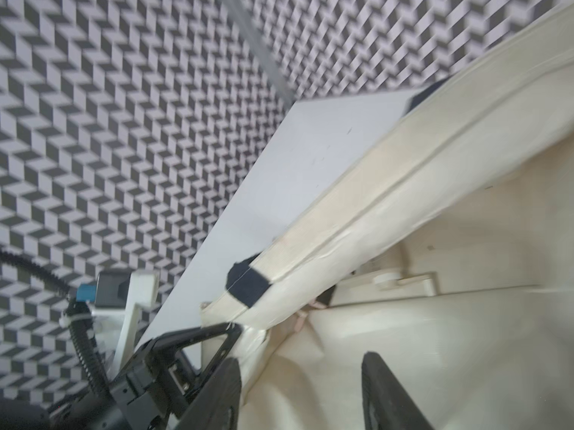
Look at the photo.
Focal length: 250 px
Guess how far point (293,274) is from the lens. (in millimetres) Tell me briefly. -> From where the picture was taken, point (293,274) is about 209 millimetres away.
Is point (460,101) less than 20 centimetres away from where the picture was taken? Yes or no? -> yes
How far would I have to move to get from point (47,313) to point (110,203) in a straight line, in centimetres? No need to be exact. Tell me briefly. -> The segment joining point (47,313) and point (110,203) has a length of 25 centimetres.
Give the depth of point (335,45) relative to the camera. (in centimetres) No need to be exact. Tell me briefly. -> From where the picture was taken, point (335,45) is about 55 centimetres away.
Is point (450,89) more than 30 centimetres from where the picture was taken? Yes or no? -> no
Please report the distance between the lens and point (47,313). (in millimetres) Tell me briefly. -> In camera coordinates, point (47,313) has a depth of 496 millimetres.
